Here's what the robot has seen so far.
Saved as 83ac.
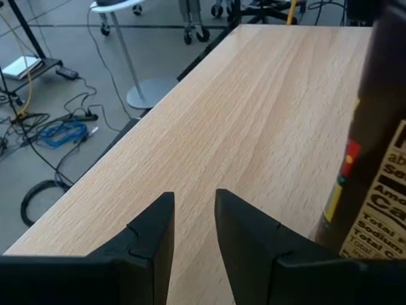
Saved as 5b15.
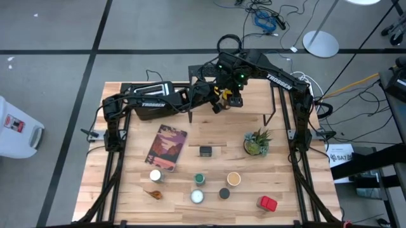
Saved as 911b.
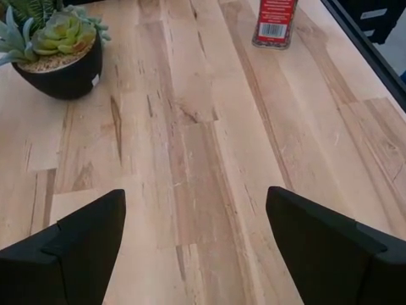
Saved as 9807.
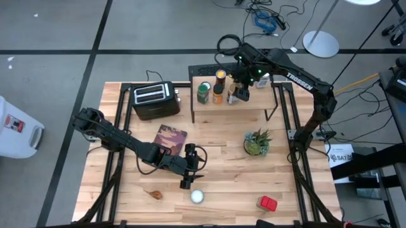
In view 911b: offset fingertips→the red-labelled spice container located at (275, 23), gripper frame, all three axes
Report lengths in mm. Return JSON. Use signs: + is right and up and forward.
{"right_mm": 110, "up_mm": 92, "forward_mm": 262}

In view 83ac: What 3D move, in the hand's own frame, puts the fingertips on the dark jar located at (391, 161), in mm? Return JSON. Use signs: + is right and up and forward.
{"right_mm": 32, "up_mm": 36, "forward_mm": -48}

